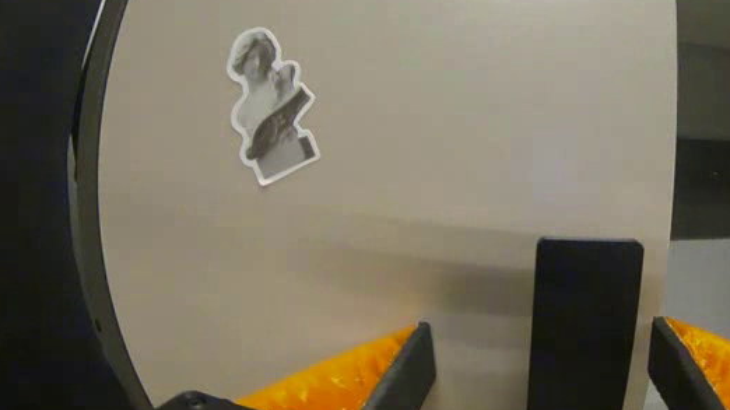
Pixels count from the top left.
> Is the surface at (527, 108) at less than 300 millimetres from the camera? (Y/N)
Y
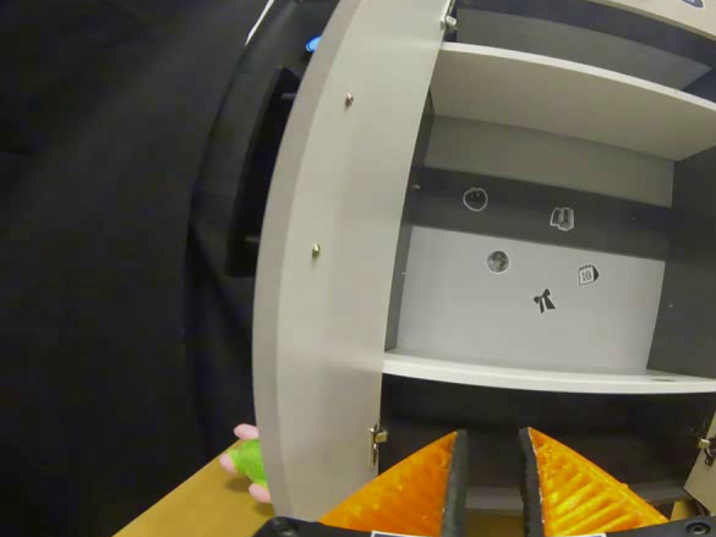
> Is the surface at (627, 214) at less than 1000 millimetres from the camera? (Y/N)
Y
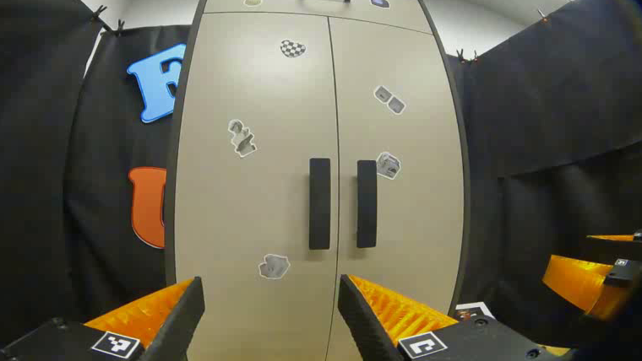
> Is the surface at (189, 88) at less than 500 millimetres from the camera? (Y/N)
Y
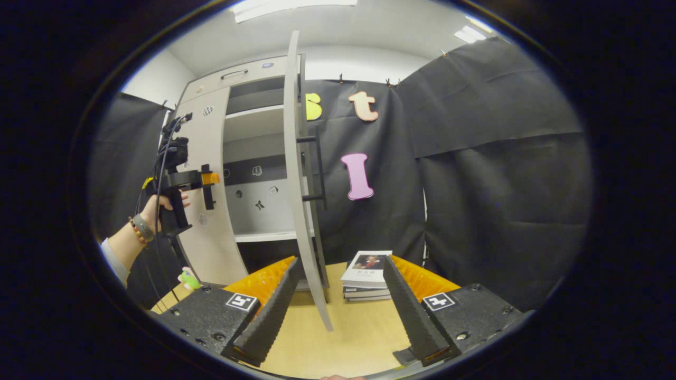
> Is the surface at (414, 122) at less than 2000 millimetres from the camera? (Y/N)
Y
